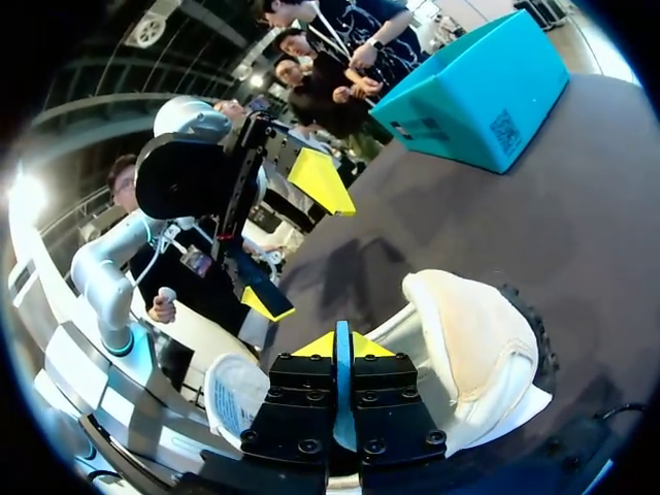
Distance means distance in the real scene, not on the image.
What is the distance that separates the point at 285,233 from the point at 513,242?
4440 mm

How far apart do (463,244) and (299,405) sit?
219 millimetres

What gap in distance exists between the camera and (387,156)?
625mm

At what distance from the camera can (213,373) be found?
0.292ft

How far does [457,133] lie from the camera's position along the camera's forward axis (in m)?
0.218

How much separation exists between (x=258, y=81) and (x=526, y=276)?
6.943 metres

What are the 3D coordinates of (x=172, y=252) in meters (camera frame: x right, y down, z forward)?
(-0.683, -0.006, 0.667)

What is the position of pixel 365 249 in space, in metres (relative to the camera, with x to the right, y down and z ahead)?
(0.039, -0.008, 0.398)

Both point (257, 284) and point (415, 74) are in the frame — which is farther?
point (415, 74)

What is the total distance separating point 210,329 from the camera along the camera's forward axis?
96.93 inches

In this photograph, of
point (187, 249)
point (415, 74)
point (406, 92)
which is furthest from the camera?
point (187, 249)

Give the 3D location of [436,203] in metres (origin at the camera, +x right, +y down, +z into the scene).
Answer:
(0.134, -0.073, 0.292)

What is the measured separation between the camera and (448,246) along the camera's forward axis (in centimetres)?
23.0

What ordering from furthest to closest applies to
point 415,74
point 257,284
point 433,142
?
point 415,74, point 433,142, point 257,284

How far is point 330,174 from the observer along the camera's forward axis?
0.113m

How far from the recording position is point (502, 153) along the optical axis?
18.5 cm

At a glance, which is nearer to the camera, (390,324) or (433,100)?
(390,324)

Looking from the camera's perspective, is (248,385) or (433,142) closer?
(248,385)

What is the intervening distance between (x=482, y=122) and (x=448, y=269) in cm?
17.0

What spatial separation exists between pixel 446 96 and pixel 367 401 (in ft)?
0.841

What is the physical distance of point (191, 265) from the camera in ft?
2.302

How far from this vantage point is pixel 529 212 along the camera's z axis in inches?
5.98

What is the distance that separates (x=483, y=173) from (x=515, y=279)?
167 mm
